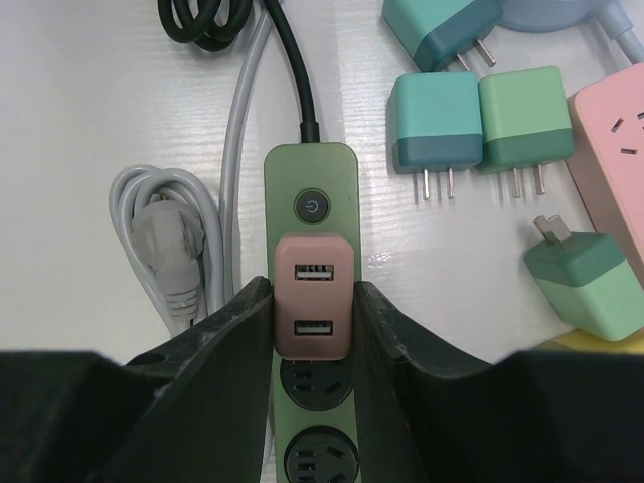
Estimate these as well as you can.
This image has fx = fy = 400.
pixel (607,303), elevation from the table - 4 cm
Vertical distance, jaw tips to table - 7 cm
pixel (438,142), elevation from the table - 3 cm
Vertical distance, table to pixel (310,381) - 3 cm
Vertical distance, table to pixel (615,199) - 3 cm
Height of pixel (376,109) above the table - 0 cm
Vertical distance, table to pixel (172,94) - 0 cm
